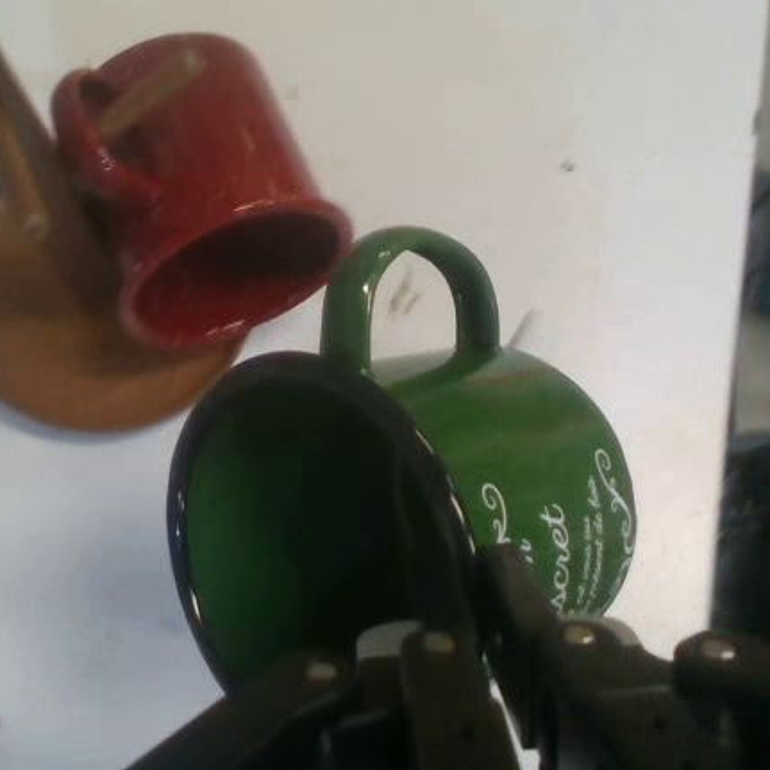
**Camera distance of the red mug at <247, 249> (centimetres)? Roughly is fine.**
46

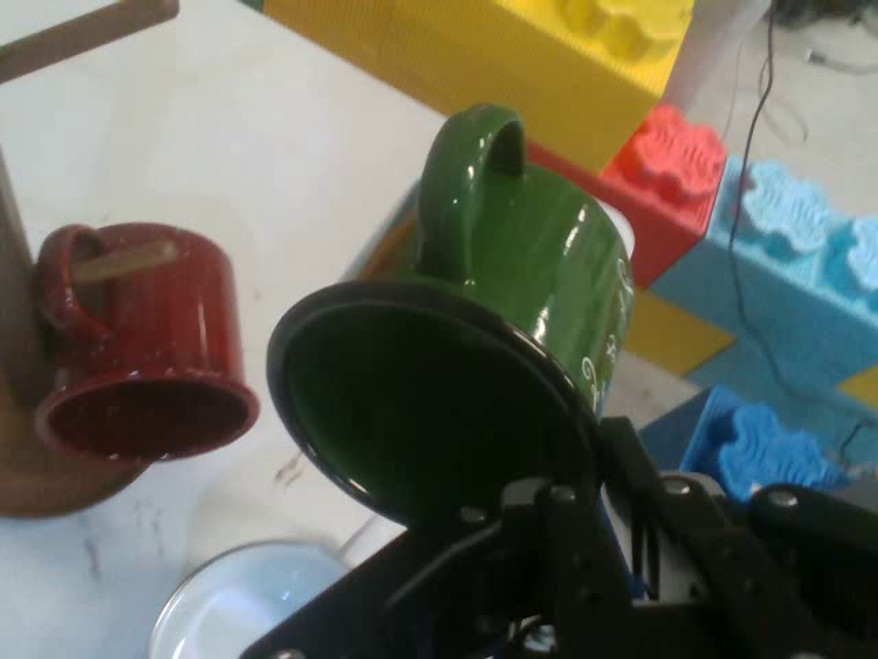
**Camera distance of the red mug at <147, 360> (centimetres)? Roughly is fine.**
35

